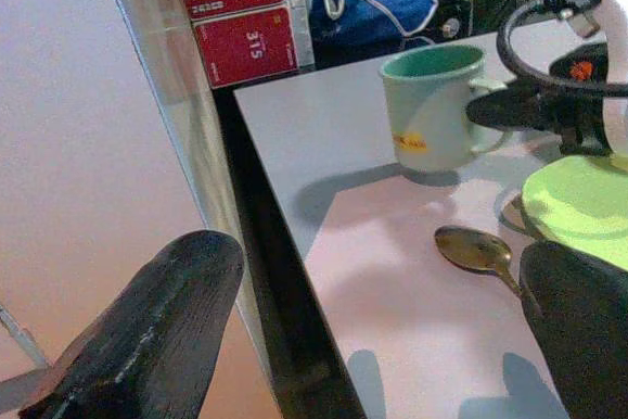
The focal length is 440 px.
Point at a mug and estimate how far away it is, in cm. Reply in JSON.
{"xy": [432, 81], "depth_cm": 30.4}
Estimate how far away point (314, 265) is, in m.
0.32
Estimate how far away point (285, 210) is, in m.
0.38
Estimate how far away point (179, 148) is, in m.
0.17
